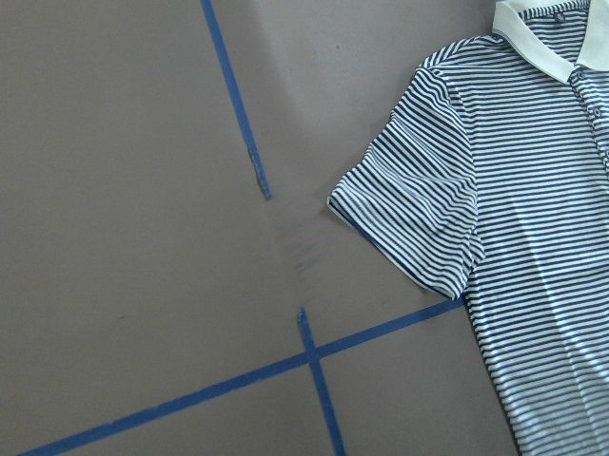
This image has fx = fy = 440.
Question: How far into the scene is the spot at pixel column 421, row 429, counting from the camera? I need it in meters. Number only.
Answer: 0.395

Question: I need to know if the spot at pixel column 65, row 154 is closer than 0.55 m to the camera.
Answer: Yes

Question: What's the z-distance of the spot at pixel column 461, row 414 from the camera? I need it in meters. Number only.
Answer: 0.405

